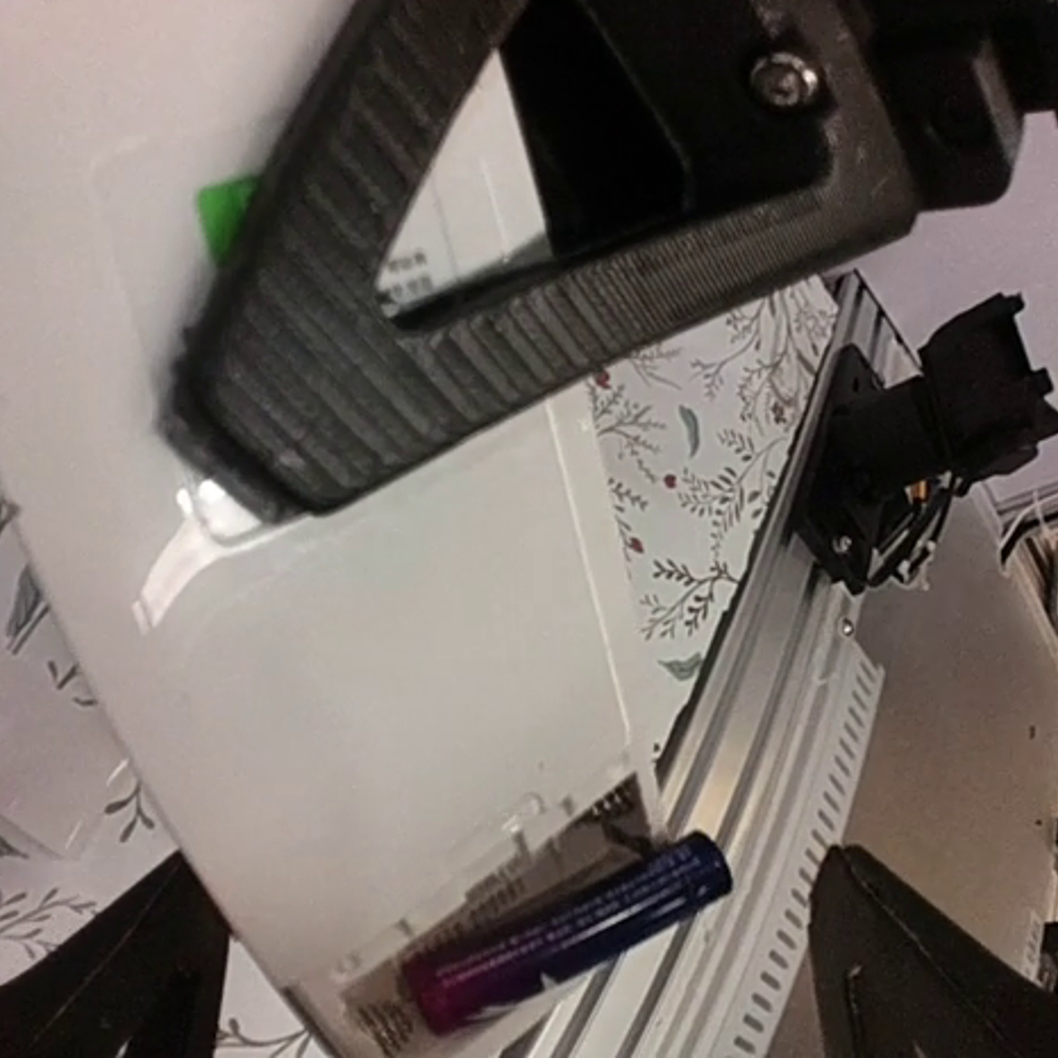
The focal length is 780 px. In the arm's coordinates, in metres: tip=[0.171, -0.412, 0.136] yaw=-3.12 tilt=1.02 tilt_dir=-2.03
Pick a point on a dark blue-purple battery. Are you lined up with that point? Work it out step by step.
Dark blue-purple battery: at (559, 945)
Where the gripper would land if lowered straight down: (520, 902)
Error right in the picture: about -0.002 m
Error up in the picture: about -0.005 m
Picture right, in the arm's axes = (cos(yaw), sin(yaw)) = (cos(-3.12), sin(-3.12)) = (-1.000, -0.022)
Picture up, in the arm's axes = (-sin(yaw), cos(yaw)) = (0.022, -1.000)
Move = error right * picture right + error up * picture up = -0.002 * (-1.000, -0.022) + (-0.005) * (0.022, -1.000) = (0.002, 0.005) m
Target = tip + move = (0.171, -0.412) + (0.002, 0.005) = (0.173, -0.407) m
Length of the move = sqrt(0.002^2 + 0.005^2) = 0.005 m
Lined up (within 0.02 m)? 0.005 < 0.02, so yes
